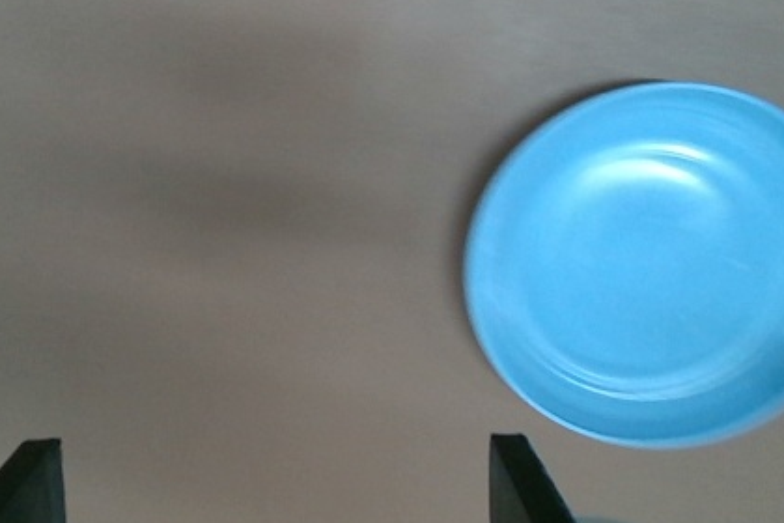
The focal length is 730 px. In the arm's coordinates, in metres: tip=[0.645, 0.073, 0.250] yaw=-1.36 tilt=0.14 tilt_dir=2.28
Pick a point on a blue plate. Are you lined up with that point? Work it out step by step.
Blue plate: at (669, 249)
Where the gripper would land: (353, 212)
Error right in the image ≈ 0.171 m
Error up in the image ≈ -0.017 m
Image right, in the arm's axes = (cos(yaw), sin(yaw)) = (cos(-1.36), sin(-1.36)) = (0.209, -0.978)
Image up, in the arm's axes = (-sin(yaw), cos(yaw)) = (0.978, 0.209)
Move = error right × image right + error up × image up = 0.171 × (0.209, -0.978) + (-0.017) × (0.978, 0.209) = (0.019, -0.171) m
Target = tip + move = (0.645, 0.073) + (0.019, -0.171) = (0.664, -0.098) m
Length of the move = √(0.019² + (-0.171)²) = 0.172 m
Lined up (within 0.02 m)? 0.172 ≥ 0.02, so no
